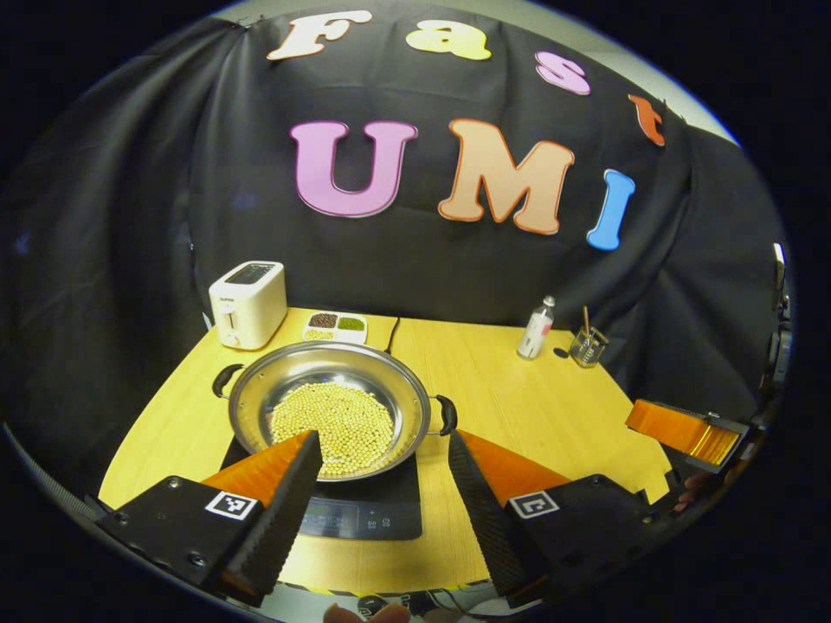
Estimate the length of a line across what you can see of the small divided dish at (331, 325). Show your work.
True size ≈ 15.8 cm
Edge pixels: (304, 325), (366, 329)
Size in the image = √((366 - 304)² + (329 - 325)²) = 62 px
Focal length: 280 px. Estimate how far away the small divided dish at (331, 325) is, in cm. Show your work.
Depth = focal length · true size / size in the image = 280 · 15.8 / 62 = 71.4 cm
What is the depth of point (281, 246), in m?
0.680
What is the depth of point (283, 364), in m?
0.395
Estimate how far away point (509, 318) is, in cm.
76.9
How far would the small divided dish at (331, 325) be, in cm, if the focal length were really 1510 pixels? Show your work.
Depth = focal length · true size / size in the image = 1510 · 15.8 / 62 = 384.8 cm
